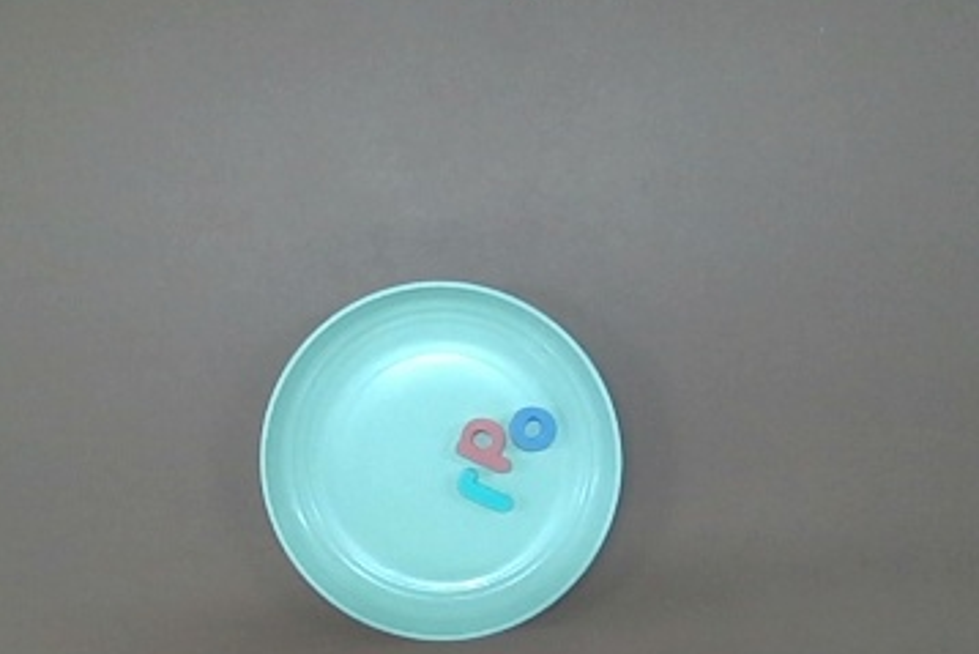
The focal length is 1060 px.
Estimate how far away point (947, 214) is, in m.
0.58
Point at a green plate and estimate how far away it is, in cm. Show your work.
Pixel: (444, 444)
Opposite edges: (261, 461), (619, 461)
Size in pixels = 619 - 261 = 358 px
True size ~ 19.7 cm
Depth = focal length * true size / size in pixels = 1060 * 19.7 / 358 = 58.3 cm
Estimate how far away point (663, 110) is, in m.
0.58
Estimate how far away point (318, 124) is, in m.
0.59
